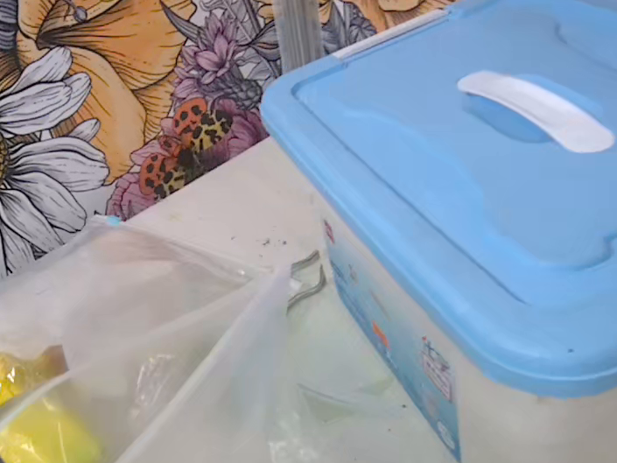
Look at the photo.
1. How much distance separates the camera from the surface at (361, 69)? Roughly is fine.
Approximately 47 cm.
2. Any idea how far the surface at (361, 69) is from the surface at (363, 220)? Roughly is fine.
It's about 17 cm.
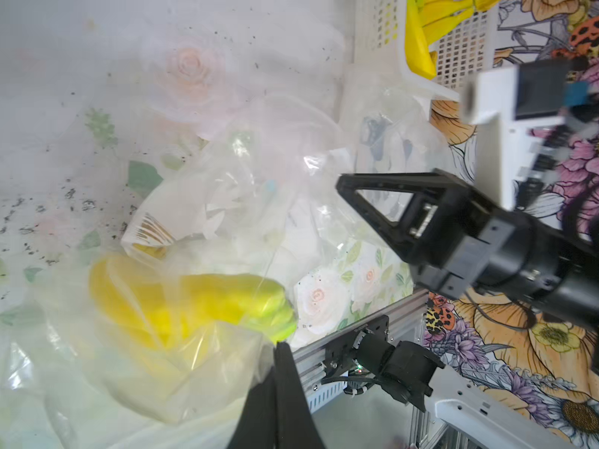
3. How much distance separates the camera from the surface at (3, 146)? Roughly is fine.
Approximately 18 cm.
4. Any idea how far the surface at (3, 146) is from the surface at (4, 362)? Roughly is fine.
It's about 17 cm.
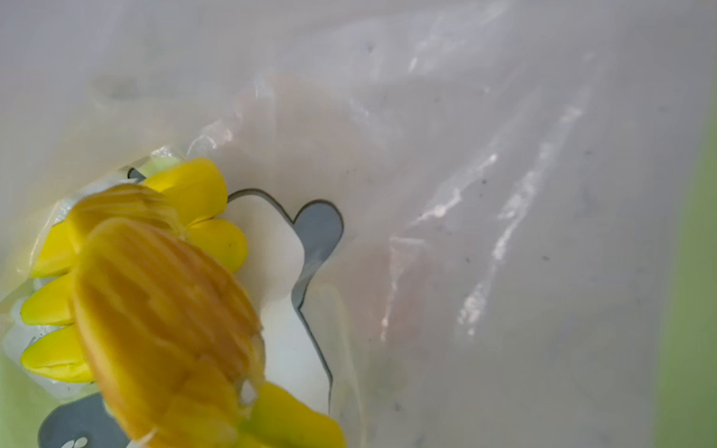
5. How much distance separates the camera from the surface at (442, 155)? Roughly is fine.
Approximately 19 cm.
6. Any idea how far the surface at (708, 307) is from the surface at (645, 28)? Roughly is fine.
It's about 9 cm.
